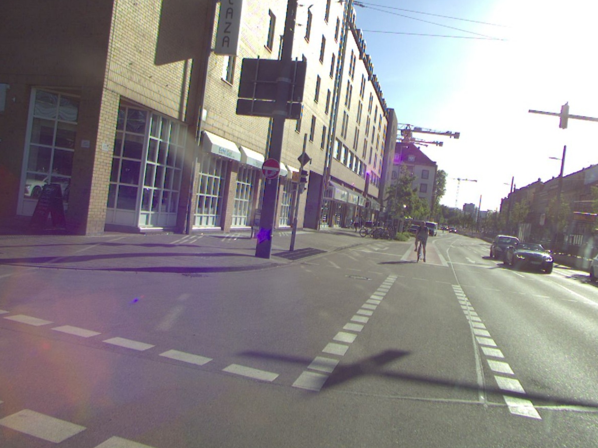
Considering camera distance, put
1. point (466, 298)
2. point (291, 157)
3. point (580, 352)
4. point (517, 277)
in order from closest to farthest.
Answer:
1. point (580, 352)
2. point (466, 298)
3. point (517, 277)
4. point (291, 157)

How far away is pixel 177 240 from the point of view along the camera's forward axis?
1616 cm

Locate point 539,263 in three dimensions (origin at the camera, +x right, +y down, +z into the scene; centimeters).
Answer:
(1216, 193, 2541)

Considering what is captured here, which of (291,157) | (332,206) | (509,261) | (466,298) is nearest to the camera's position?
(466,298)

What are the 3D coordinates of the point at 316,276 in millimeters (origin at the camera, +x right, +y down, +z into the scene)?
(465, 1325, 13308)

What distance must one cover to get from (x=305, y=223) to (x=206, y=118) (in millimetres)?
23150

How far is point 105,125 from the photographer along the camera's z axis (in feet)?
44.4

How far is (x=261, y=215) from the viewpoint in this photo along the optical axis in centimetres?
2196

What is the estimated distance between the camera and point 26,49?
1443cm

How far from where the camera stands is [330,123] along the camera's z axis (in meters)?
40.8

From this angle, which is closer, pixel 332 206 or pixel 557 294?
pixel 557 294

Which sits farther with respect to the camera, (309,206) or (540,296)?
(309,206)

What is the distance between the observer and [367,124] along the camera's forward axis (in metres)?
62.0

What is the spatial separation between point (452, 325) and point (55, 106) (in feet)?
41.8

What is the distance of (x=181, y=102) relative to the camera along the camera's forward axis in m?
17.3

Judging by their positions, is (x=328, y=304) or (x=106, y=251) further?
(x=106, y=251)

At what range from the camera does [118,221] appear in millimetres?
15878

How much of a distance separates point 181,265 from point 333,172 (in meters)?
34.3

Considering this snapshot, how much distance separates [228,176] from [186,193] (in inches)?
156

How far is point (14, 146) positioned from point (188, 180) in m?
5.84

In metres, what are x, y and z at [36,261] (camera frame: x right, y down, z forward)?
(-4.91, 0.68, 9.42)

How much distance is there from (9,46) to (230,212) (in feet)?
34.8

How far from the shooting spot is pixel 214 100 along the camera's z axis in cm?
1961
